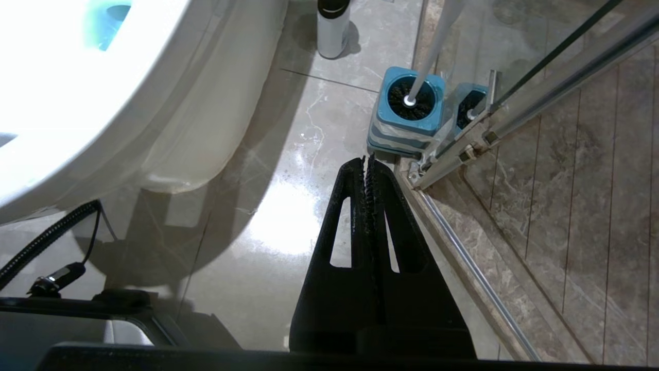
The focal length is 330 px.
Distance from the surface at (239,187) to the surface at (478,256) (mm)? About 474 millimetres.
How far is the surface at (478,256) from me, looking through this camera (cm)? About 60.4 centimetres.
